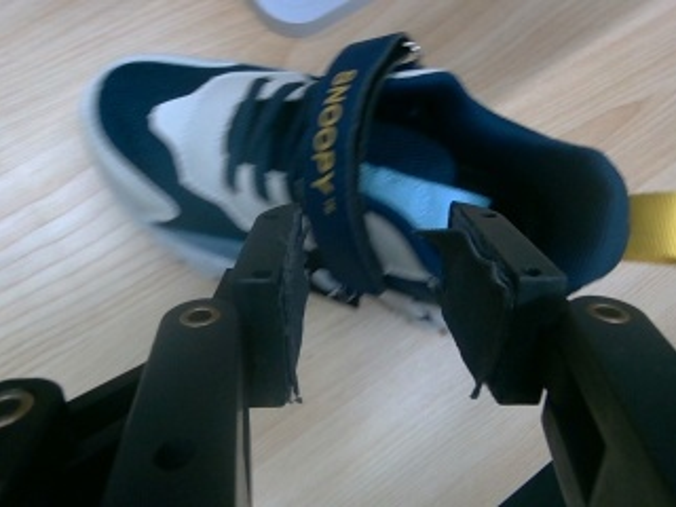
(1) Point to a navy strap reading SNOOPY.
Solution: (336, 159)
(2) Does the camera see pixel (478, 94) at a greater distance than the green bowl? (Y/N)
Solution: not in this picture
